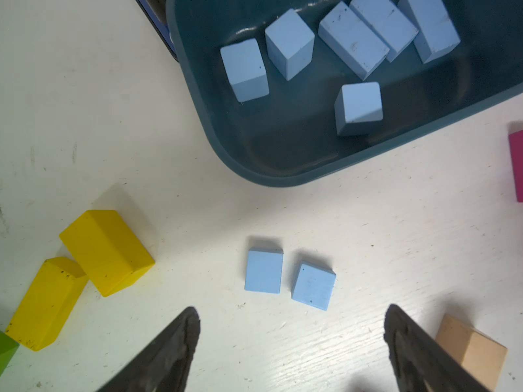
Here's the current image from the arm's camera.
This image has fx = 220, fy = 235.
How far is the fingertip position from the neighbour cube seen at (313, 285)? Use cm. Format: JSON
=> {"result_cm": 8.6}
